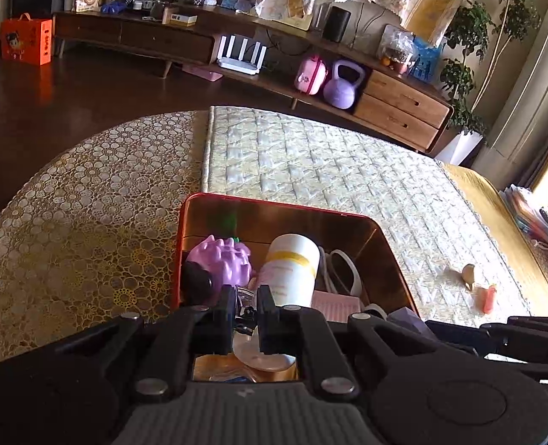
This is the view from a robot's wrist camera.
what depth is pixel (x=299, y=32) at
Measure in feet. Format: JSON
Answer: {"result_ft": 5.1}
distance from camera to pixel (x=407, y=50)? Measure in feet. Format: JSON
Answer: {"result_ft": 4.8}
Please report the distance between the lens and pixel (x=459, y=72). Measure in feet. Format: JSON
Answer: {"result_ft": 4.9}
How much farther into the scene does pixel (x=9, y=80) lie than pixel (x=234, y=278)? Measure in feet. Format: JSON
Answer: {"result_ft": 3.4}
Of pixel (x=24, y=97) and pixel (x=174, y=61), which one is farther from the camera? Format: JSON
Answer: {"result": "pixel (x=174, y=61)"}
